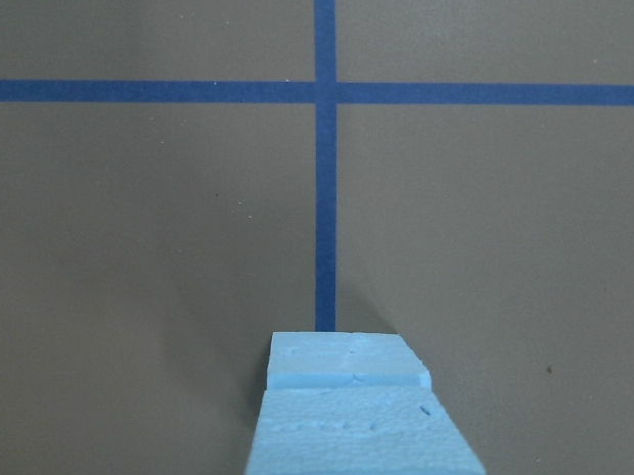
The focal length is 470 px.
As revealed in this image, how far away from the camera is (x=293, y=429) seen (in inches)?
5.20

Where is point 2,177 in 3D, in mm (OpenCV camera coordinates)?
(-145, -28, 219)

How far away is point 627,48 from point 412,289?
6.19 inches

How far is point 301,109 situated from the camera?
0.22 m

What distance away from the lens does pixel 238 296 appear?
0.23m

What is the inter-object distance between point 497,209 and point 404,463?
0.494 ft

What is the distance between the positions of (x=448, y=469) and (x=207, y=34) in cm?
20.1

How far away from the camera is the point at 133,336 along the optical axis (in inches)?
8.92

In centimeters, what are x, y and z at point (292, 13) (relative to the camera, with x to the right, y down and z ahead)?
(-1.1, -10.4, 22.1)

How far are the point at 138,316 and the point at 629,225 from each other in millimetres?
245

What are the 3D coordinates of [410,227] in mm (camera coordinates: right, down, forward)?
(45, -5, 230)

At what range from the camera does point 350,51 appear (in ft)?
0.73

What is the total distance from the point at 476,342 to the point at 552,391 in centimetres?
4.8

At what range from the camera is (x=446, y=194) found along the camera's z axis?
0.754 feet

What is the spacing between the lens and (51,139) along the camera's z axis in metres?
0.22

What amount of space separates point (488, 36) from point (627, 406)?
0.652 feet

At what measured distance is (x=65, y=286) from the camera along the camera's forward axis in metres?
0.22

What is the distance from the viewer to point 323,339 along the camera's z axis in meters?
0.22
